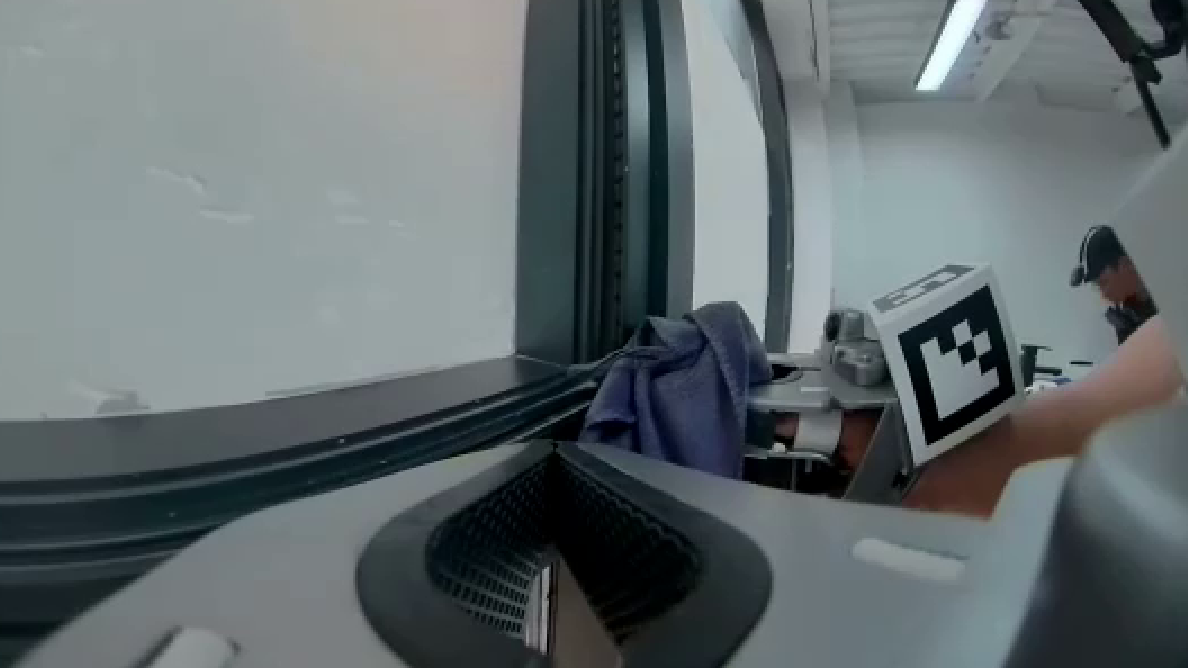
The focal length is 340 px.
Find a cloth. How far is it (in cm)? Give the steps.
Pixel: (669, 399)
Endpoints: (615, 361), (749, 394)
Apparent span = √((749 − 615)² + (394 − 361)²) = 138 px
True span ≈ 6.8 cm
Depth = focal length × true span ÷ apparent span = 340 × 6.8 ÷ 138 = 16.8 cm
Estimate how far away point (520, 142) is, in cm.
24.0
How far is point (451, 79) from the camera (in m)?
0.194
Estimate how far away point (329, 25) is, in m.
0.134
